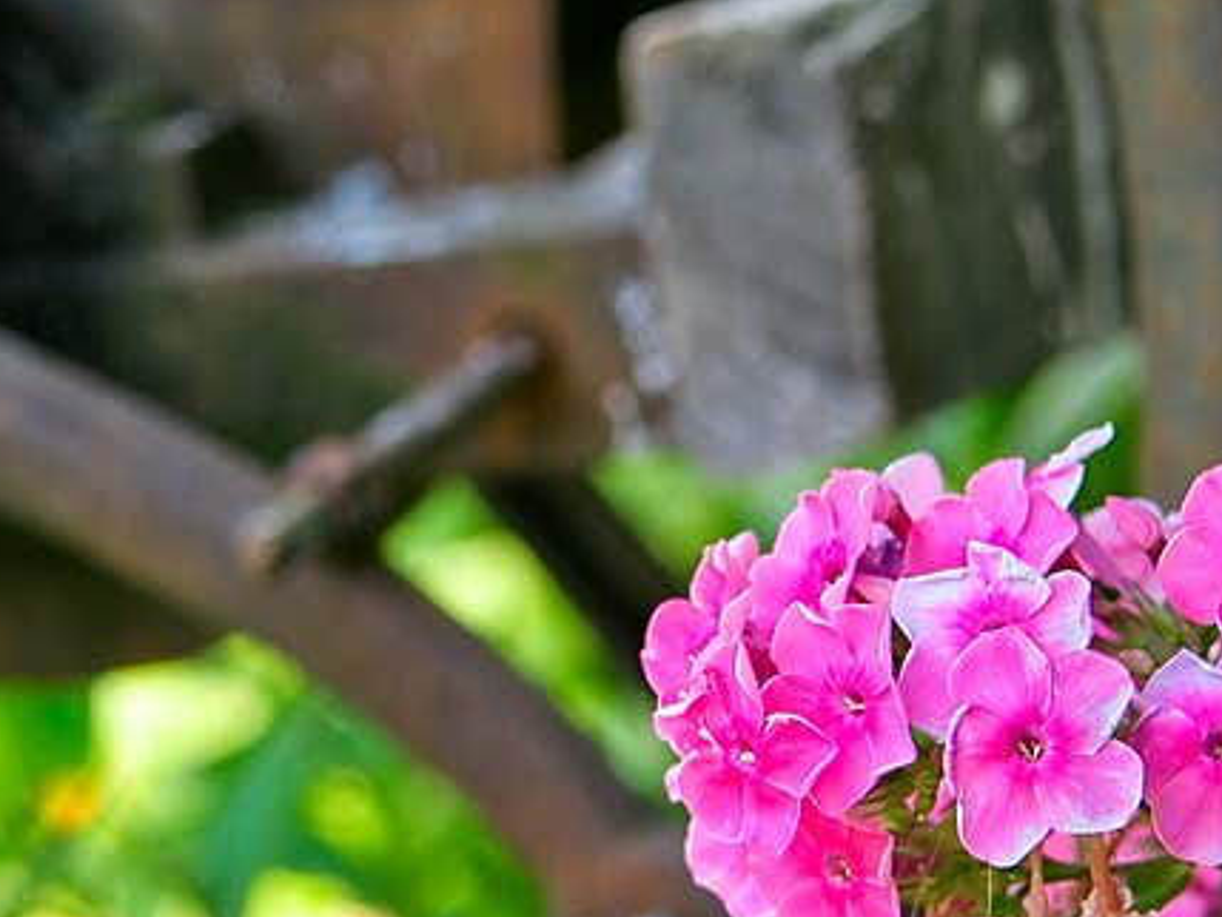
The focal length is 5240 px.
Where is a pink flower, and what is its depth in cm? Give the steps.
Location: (1035, 747)
Endpoints: (1024, 633), (1038, 844)
Size in pixels = sqrt((1038 - 1024)^2 + (844 - 633)^2) = 211 px
Actual size ≈ 2.9 cm
Distance = focal length * actual size / size in pixels = 5240 * 2.9 / 211 = 72.0 cm
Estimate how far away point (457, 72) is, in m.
1.179
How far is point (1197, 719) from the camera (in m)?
0.734
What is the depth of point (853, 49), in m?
1.066
